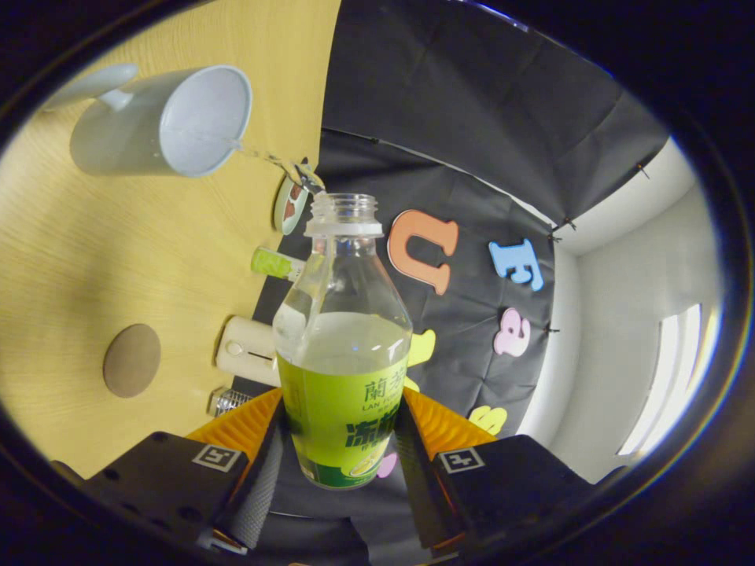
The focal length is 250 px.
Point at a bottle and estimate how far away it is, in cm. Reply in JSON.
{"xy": [343, 346], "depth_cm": 9.2}
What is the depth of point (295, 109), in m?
0.436
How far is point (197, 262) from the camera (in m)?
0.372
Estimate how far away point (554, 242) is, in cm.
103.9
